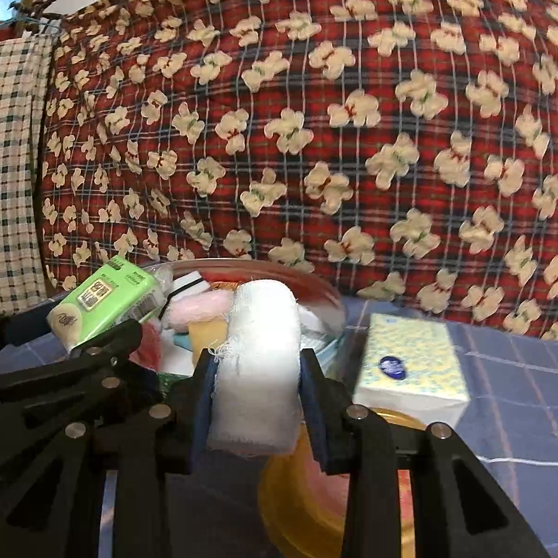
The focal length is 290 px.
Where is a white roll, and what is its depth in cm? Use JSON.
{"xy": [256, 417], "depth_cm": 9.6}
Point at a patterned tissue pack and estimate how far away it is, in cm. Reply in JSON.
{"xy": [411, 373], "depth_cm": 19.2}
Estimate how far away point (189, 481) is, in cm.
15.6
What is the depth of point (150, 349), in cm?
24.3
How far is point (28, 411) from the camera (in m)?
0.07
